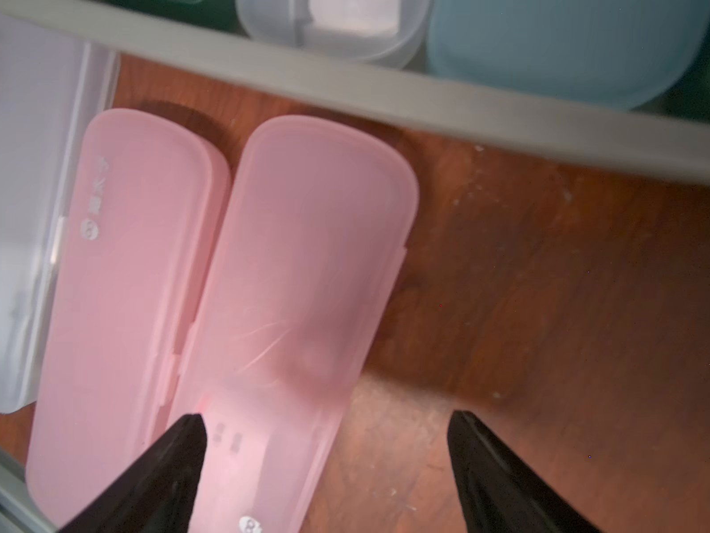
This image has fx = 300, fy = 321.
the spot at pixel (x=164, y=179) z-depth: 0.137 m
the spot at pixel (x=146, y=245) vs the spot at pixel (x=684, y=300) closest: the spot at pixel (x=684, y=300)
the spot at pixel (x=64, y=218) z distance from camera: 0.151 m
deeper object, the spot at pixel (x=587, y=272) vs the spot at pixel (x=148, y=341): the spot at pixel (x=148, y=341)
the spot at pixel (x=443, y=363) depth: 0.128 m
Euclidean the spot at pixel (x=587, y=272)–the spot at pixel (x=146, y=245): 0.190 m
